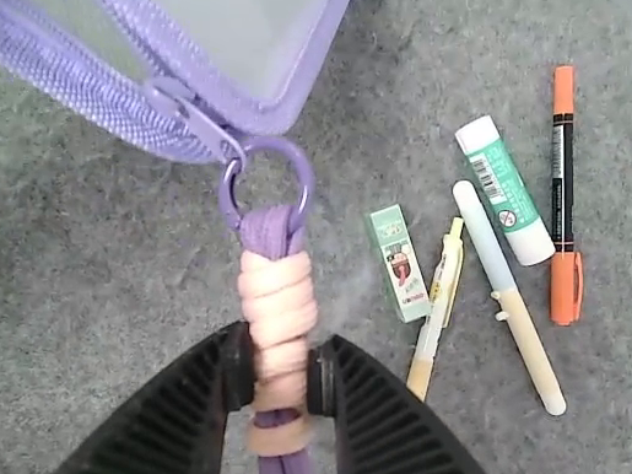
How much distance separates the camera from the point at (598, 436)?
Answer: 0.312 metres.
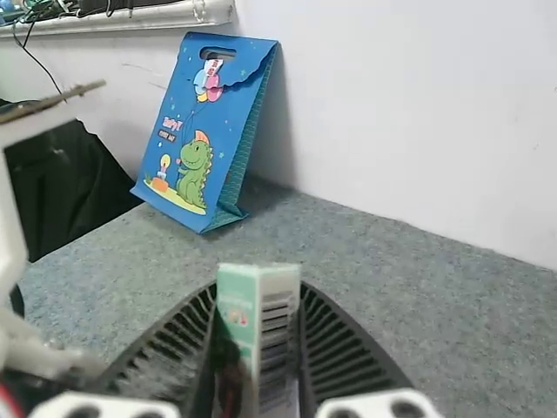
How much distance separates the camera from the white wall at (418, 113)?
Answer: 0.421 metres.
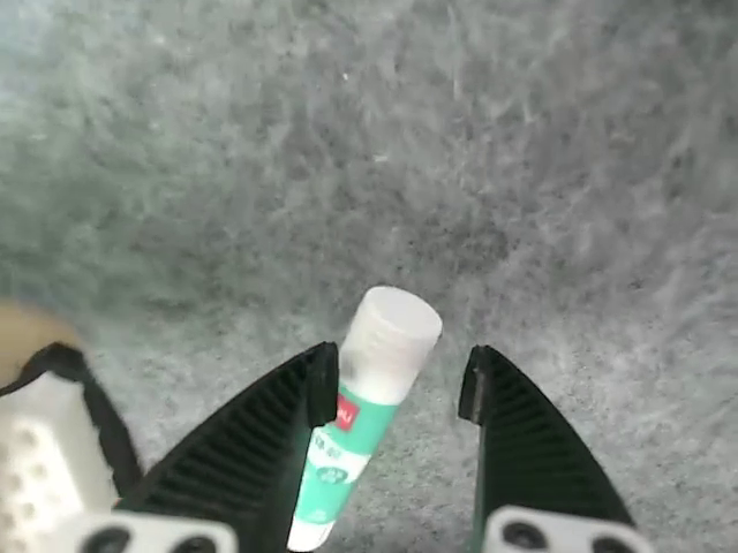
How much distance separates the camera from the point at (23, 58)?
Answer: 0.110 metres.
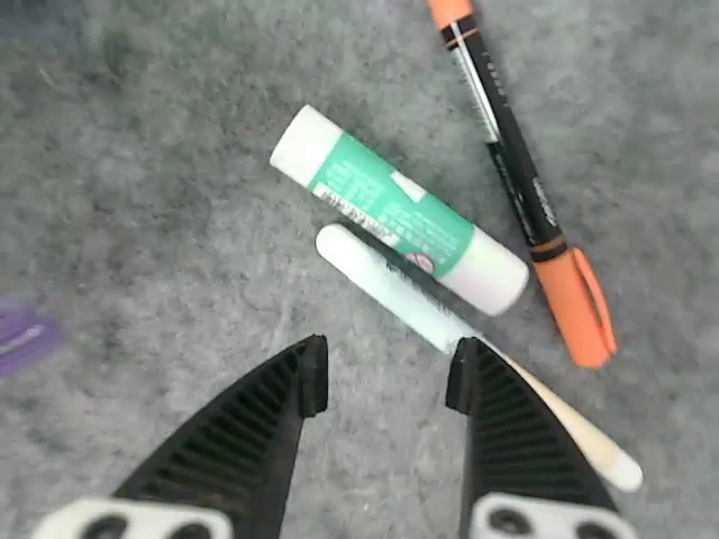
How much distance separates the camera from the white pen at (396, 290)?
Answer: 0.164 metres.
